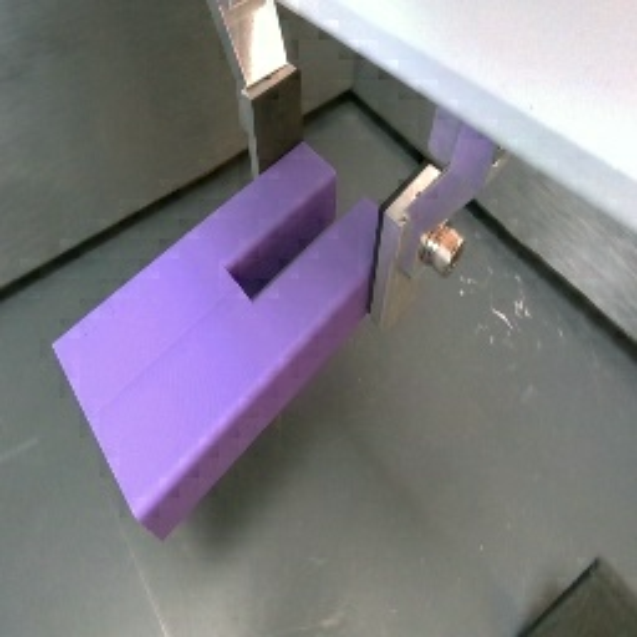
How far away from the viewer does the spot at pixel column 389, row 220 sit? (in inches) Estimated at 4.3 in.
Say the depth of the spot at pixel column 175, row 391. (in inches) I'd say 4.4 in.
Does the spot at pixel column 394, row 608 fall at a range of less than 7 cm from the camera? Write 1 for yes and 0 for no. 0
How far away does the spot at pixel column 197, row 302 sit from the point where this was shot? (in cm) About 12.5 cm from the camera.
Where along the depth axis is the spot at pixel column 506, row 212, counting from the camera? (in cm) Estimated at 25.0 cm.
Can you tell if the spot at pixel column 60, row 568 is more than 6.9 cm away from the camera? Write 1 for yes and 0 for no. 1
